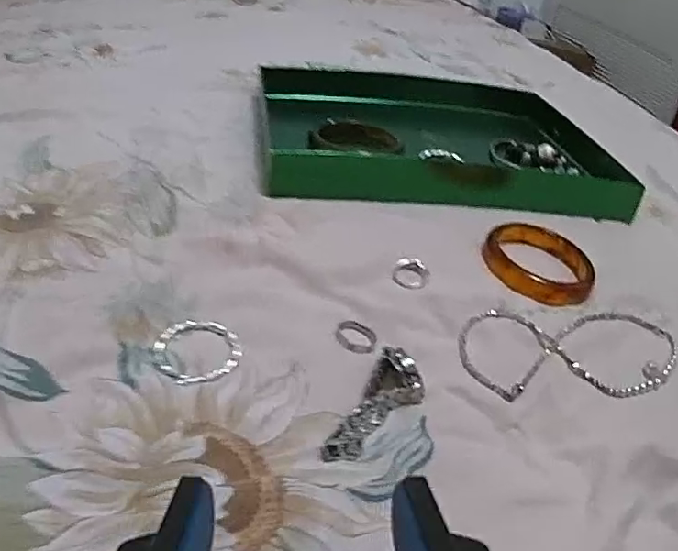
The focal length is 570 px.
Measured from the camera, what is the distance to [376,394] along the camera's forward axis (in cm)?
24.2

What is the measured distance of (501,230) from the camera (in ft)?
1.179

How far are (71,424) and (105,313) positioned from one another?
0.228 feet

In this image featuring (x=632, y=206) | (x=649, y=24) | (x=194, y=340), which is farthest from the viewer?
(x=649, y=24)

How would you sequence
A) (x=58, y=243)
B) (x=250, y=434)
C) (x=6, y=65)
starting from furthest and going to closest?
(x=6, y=65), (x=58, y=243), (x=250, y=434)

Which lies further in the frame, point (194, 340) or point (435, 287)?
point (435, 287)

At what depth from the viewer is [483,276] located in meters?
0.328

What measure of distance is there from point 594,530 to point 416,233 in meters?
0.211

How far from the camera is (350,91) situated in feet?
1.817

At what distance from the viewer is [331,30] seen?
0.838 m

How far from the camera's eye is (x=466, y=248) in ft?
1.149

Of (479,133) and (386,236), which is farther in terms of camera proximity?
(479,133)

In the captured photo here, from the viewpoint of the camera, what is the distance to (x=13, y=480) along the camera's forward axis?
0.570 ft

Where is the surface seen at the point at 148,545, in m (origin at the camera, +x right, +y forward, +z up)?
(-0.033, 0.085, -0.046)

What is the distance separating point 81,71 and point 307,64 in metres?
0.268

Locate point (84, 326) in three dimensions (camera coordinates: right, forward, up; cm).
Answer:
(-11.9, 24.6, -2.2)

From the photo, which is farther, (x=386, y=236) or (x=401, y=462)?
(x=386, y=236)

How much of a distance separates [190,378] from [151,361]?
0.020 metres

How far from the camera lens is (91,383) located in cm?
21.9

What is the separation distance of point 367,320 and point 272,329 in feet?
0.157

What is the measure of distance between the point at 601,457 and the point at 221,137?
0.352m

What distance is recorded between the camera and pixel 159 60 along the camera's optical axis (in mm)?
620

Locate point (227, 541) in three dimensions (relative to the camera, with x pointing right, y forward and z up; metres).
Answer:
(-0.038, 0.174, -0.090)
